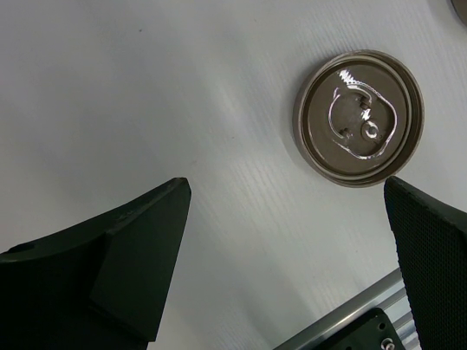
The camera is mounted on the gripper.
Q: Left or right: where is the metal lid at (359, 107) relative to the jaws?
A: Should be right.
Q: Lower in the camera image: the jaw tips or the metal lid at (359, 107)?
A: The jaw tips are lower in the camera image.
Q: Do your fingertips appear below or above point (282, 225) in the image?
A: The fingertips appear above point (282, 225) in the image.
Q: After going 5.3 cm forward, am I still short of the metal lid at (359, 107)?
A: Yes
